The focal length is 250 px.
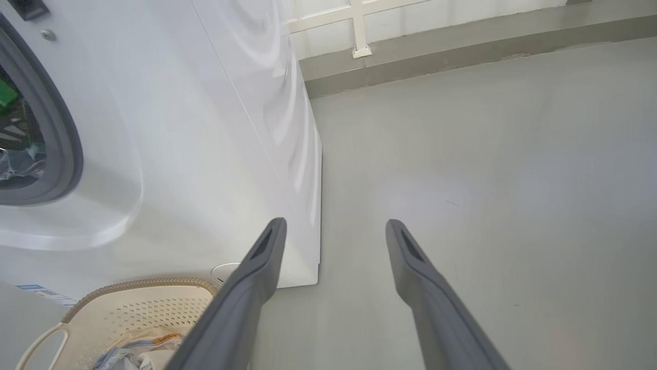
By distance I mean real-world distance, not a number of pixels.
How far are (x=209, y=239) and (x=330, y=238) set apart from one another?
246 mm

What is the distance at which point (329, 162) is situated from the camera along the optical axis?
66.7cm

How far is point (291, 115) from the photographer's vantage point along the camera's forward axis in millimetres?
408

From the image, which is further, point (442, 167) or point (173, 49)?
point (442, 167)

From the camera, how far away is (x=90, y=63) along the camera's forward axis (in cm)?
17.4

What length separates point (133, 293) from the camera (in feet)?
1.252

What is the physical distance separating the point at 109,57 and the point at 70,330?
16.90 inches

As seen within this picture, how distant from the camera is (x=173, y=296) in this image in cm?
37.9

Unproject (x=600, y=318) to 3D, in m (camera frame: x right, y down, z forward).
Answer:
(0.367, 0.177, 0.316)

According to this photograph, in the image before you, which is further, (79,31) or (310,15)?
(310,15)

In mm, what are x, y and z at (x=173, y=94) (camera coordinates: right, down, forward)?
(-108, -65, 177)

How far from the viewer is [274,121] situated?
0.323 m

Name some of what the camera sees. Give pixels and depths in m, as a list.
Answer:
- grey gasket (66, 139): 0.226 m

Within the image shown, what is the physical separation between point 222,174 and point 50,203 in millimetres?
255

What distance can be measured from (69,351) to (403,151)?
0.719 m

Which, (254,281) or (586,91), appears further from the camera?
(586,91)

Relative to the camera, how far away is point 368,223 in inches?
20.07

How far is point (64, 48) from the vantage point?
0.550ft
